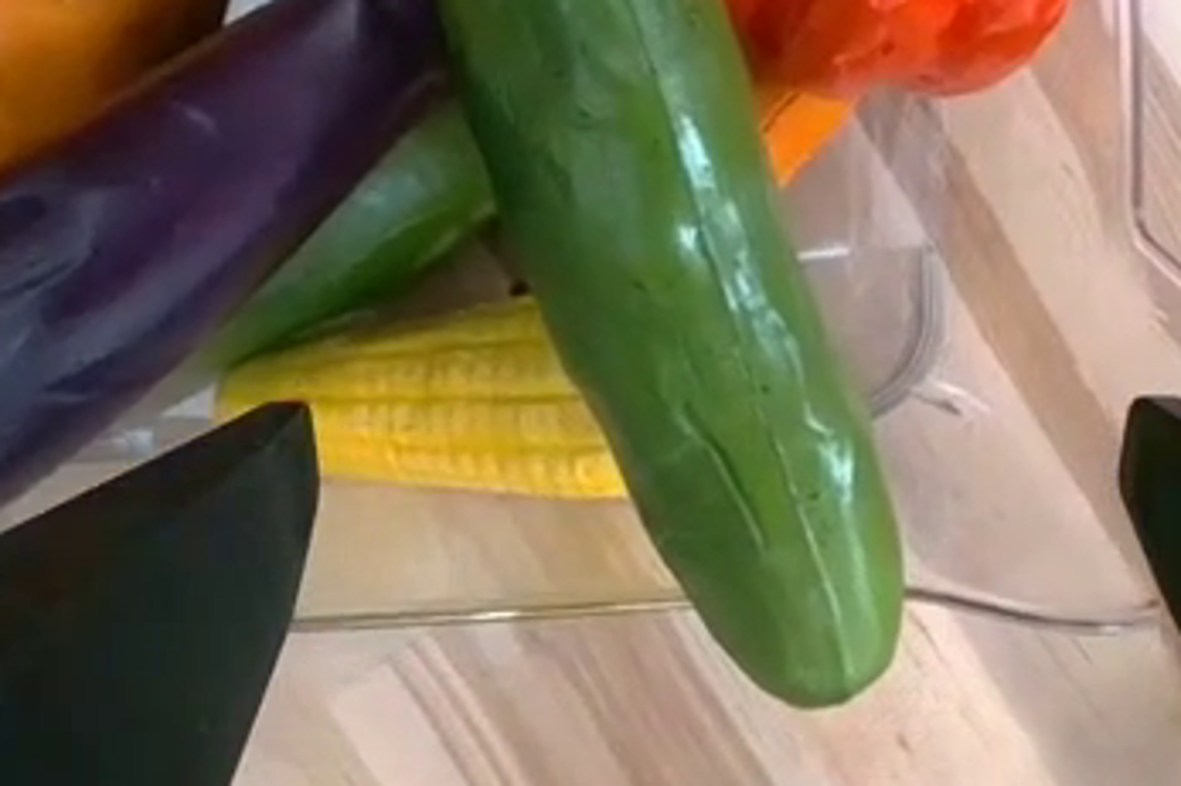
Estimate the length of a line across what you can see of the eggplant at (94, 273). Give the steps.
Actual size ≈ 4.0 cm
Opposite edges: (24, 161), (161, 380)
Size in pixels = √((161 − 24)² + (380 − 161)²) = 258 px
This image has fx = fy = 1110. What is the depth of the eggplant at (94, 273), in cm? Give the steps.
Depth = focal length × actual size / size in pixels = 1110 × 4.0 / 258 = 17.2 cm
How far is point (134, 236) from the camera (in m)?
0.168
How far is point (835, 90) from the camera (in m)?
0.199
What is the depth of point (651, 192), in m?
0.152
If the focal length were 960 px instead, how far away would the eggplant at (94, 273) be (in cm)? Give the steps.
Depth = focal length × actual size / size in pixels = 960 × 4.0 / 258 = 14.9 cm
